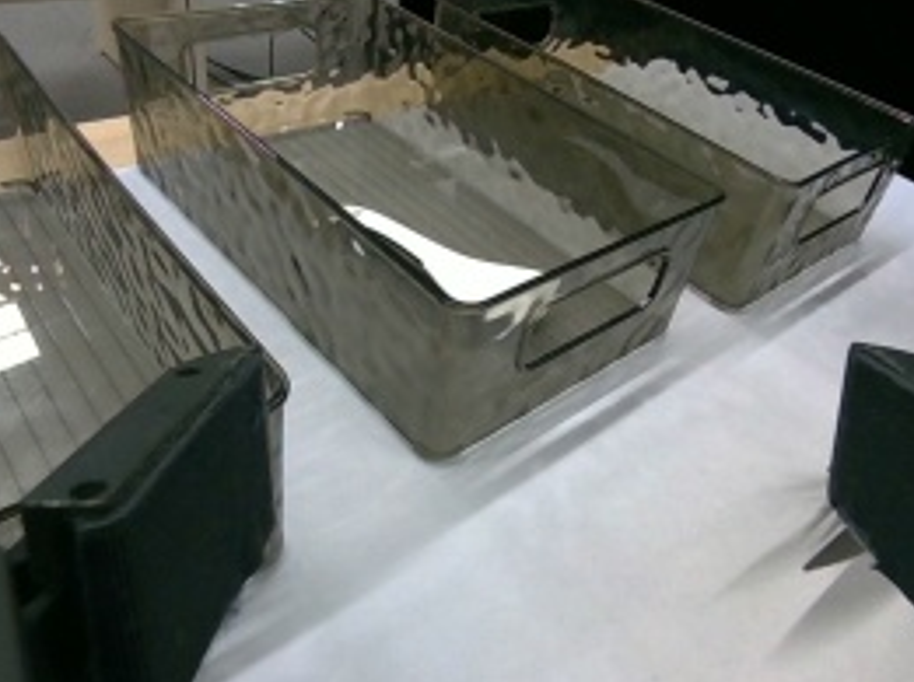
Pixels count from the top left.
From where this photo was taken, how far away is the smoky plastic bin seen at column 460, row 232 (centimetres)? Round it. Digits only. 40
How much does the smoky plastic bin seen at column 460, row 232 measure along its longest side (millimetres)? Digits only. 271
